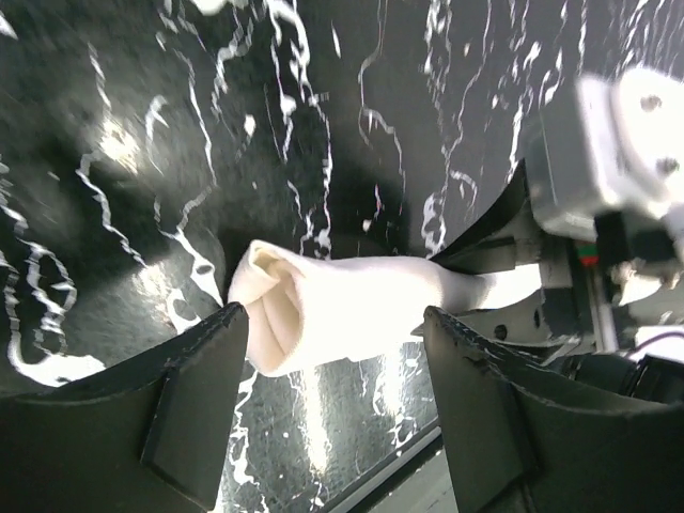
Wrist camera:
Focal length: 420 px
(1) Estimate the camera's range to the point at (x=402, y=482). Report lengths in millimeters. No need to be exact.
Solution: Approx. 355 millimeters.
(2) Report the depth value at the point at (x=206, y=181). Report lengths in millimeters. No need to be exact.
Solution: Approx. 173 millimeters.
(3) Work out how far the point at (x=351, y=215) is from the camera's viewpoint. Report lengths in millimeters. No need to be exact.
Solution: Approx. 231 millimeters.
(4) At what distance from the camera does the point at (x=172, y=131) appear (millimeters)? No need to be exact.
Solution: Approx. 159 millimeters.
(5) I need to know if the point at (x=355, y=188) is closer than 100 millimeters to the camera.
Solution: No.
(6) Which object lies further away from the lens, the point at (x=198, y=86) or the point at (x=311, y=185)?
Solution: The point at (x=311, y=185).
